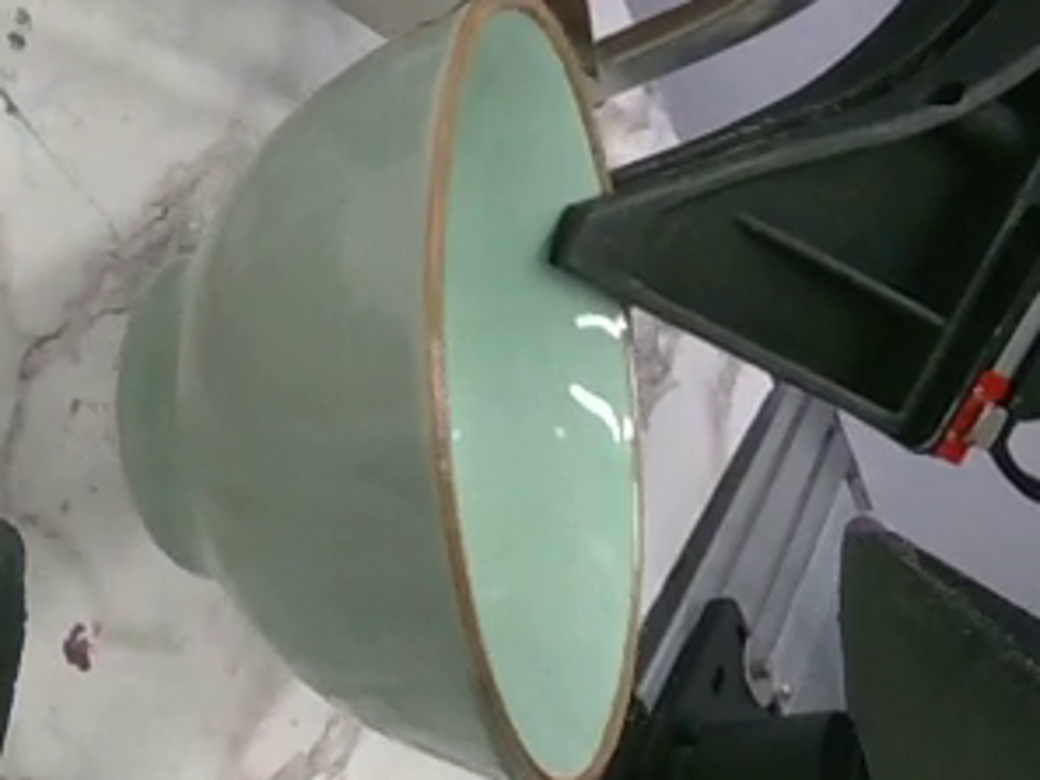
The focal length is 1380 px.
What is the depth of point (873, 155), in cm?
26.6
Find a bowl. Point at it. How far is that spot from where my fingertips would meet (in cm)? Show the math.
Where the fingertips would meet: pixel (429, 562), depth ~ 14.9 cm
Bowl: pixel (376, 407), depth ~ 15.5 cm
Forward = object depth - fingertip depth = 15.5 - 14.9 = 0.6 cm
Right of the fingertips ~ -0.6 cm
Down from the fingertips ~ -1.7 cm
Distance = sqrt(forward**2 + right**2 + down**2) = sqrt(0.6**2 + (-0.6)**2 + (-1.7)**2) = 1.9 cm
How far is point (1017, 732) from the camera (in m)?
0.099
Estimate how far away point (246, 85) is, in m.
0.383
